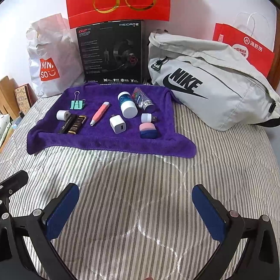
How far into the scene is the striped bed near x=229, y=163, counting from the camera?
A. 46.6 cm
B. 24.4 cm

B.

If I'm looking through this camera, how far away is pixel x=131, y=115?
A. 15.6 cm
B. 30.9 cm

B.

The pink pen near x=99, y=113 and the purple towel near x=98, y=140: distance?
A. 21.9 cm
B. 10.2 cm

B.

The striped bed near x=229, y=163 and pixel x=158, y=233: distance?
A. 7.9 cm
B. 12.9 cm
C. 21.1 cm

C.

